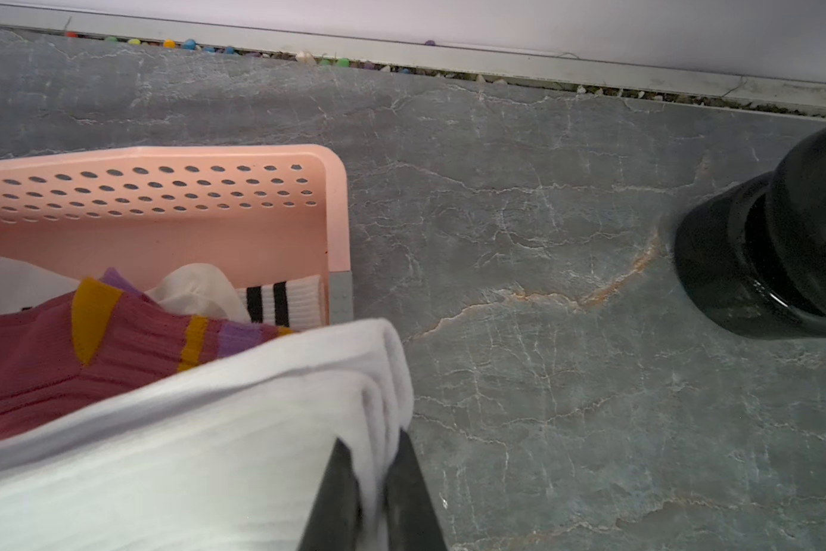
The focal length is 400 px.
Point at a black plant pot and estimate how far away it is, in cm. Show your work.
Position in the image: (805, 255)
Endpoints: (804, 139), (804, 336)
Size in the image = 336 - 139 = 197 px
Real size ≈ 10.0 cm
Distance = focal length × real size / size in the image = 400 × 10.0 / 197 = 20.3 cm
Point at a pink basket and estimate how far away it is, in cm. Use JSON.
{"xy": [142, 210], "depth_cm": 26.9}
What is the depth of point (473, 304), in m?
0.269
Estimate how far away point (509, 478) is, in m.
0.241
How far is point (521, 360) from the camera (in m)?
0.258
